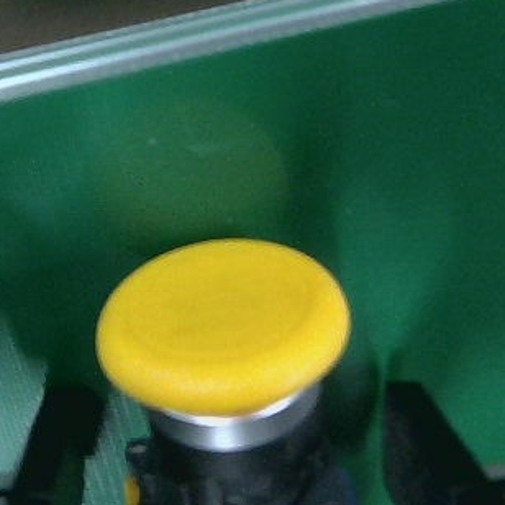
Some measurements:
Estimate the yellow button at (225, 327)'s real width, not how big it looks in the image. Tell me briefly.

A grasp on the yellow button at (225, 327) requires a jaw opening of about 4.0 centimetres.

